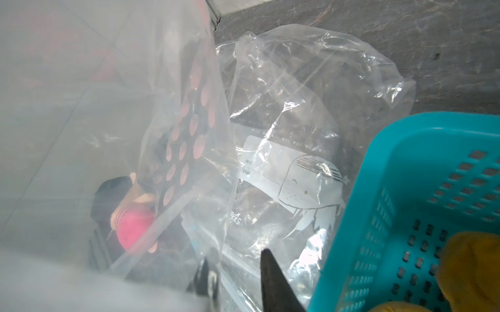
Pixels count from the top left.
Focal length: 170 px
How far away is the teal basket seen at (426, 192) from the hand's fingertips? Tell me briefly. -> Close to 0.17 metres.
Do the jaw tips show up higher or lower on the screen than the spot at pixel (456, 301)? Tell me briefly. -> The jaw tips are higher in the photo.
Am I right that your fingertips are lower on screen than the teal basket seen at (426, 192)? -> Yes.
